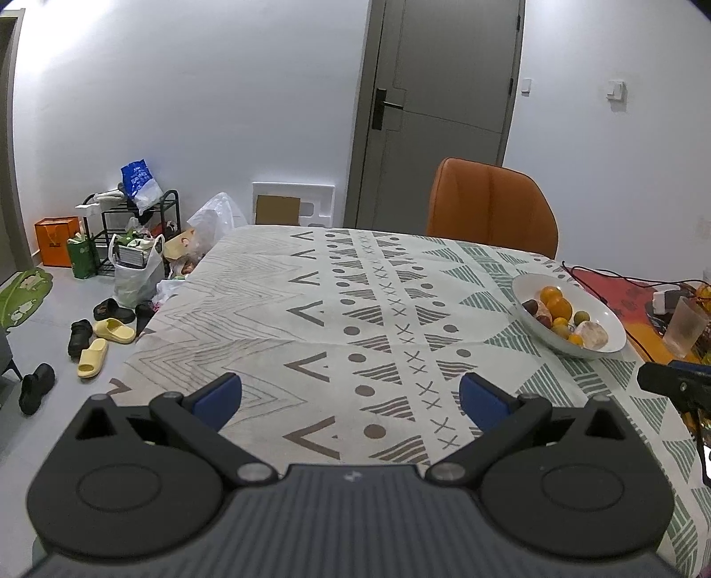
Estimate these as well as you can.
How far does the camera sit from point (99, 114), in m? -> 1.317
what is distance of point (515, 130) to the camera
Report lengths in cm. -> 152.2
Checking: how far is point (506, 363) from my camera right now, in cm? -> 34.4
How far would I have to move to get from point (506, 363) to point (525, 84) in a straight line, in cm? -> 176.7
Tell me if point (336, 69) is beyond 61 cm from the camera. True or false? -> true
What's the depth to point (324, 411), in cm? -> 26.5
